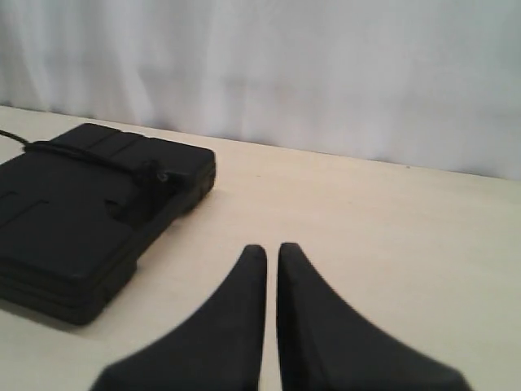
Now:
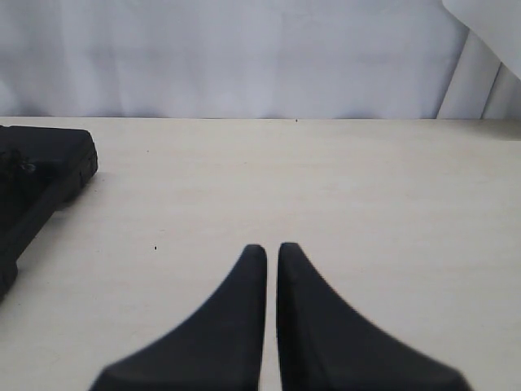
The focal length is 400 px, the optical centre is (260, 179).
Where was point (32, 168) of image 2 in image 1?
[164, 178]
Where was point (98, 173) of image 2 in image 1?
[213, 190]
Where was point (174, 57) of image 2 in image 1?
[298, 91]
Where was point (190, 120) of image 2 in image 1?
[302, 153]
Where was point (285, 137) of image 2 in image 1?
[397, 183]
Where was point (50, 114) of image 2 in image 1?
[178, 129]
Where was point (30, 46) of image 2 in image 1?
[176, 68]
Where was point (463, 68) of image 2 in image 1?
out of view
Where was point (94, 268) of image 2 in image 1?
[200, 279]
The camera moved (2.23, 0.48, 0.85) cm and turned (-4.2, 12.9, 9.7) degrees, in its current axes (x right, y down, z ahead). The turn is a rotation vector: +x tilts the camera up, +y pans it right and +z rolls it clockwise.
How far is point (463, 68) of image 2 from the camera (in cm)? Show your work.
In image 1: out of view, so can't triangulate
Depth by eye ≈ 70.4 cm
